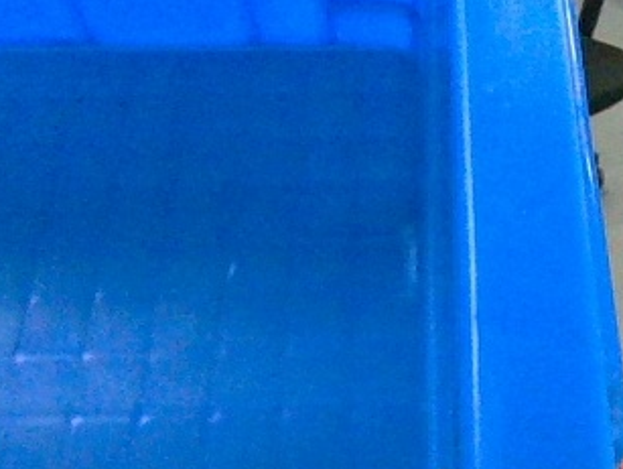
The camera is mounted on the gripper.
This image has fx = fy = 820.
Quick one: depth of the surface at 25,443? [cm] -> 26.2 cm
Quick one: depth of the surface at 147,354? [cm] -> 27.1 cm
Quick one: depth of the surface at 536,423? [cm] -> 8.0 cm
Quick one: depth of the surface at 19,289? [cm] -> 29.2 cm
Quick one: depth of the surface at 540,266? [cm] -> 9.0 cm
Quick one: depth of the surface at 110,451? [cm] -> 25.5 cm
